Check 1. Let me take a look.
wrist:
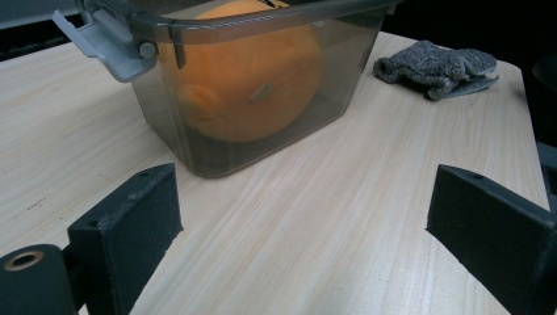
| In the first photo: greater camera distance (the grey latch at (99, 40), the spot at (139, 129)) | The spot at (139, 129) |
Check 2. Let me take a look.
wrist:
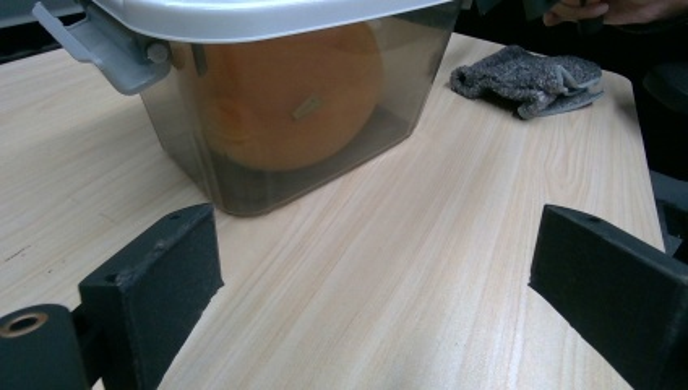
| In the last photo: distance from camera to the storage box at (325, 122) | 8.5 inches |
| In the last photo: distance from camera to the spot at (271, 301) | 7.5 inches |
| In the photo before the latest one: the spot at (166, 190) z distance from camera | 3.4 inches |
